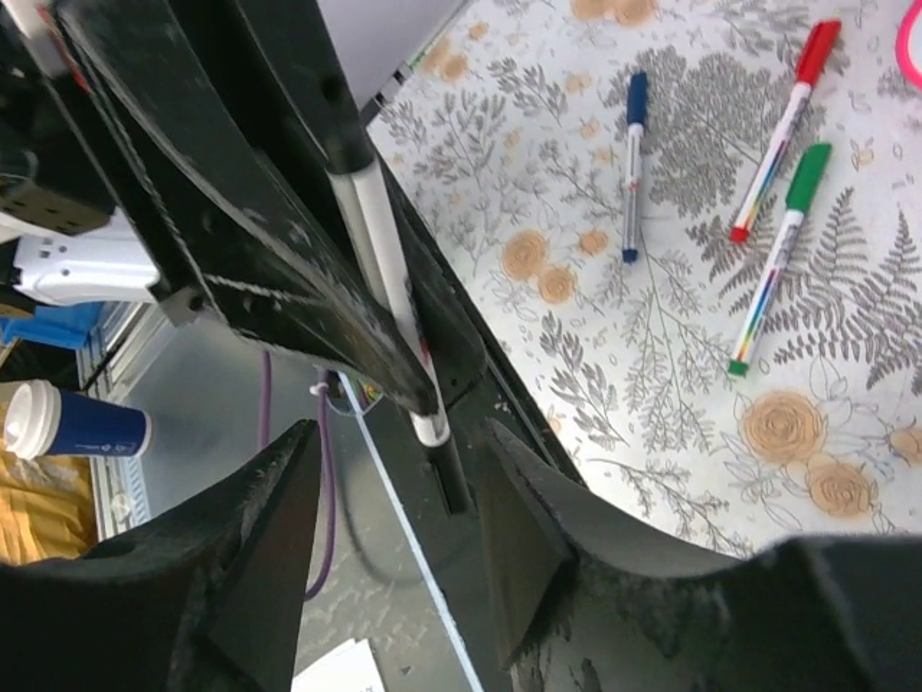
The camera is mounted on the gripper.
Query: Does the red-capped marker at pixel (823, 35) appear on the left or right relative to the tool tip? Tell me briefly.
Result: Right, judging by the image.
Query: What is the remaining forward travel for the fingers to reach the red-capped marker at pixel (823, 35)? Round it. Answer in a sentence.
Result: I'd say 12 inches.
